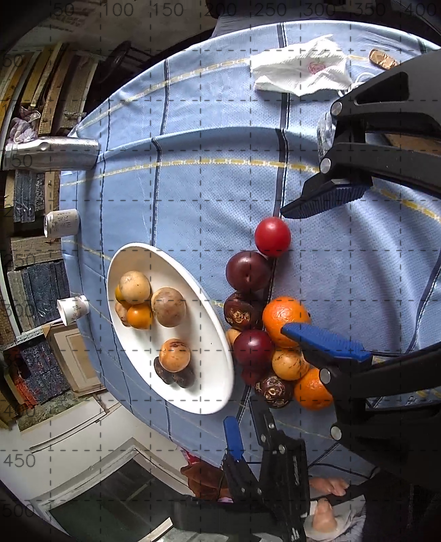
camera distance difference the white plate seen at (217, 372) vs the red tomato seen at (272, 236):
7 centimetres.
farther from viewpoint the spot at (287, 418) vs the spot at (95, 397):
The spot at (95, 397).
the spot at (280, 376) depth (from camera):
18 centimetres.
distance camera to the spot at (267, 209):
19 centimetres.
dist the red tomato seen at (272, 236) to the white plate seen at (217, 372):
18 centimetres.
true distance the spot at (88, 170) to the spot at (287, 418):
58 centimetres.
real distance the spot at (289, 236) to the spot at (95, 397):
183 centimetres.
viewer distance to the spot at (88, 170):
34 centimetres.
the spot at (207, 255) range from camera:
23 centimetres.
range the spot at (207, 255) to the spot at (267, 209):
9 centimetres.
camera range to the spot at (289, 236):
17 centimetres.
